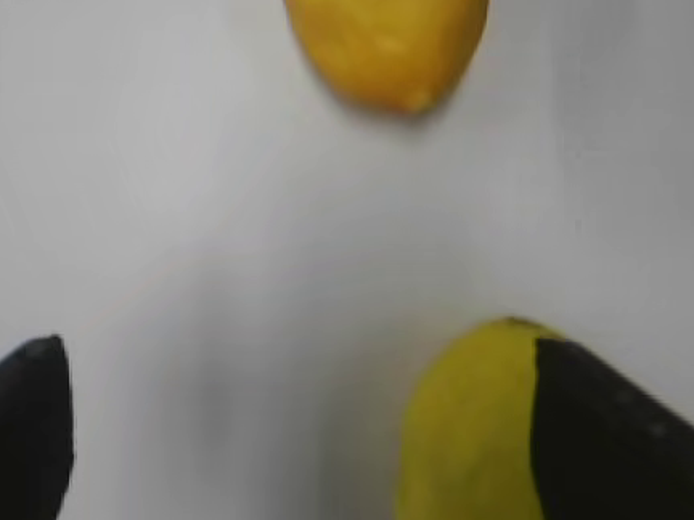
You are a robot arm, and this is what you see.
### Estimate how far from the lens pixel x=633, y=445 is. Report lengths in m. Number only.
0.093

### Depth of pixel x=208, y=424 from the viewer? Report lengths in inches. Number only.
9.4

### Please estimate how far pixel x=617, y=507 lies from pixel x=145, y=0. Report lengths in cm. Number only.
20.0

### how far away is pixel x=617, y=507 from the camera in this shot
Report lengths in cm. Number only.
9.8

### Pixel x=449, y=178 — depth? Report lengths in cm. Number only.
24.3

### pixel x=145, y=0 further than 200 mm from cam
yes

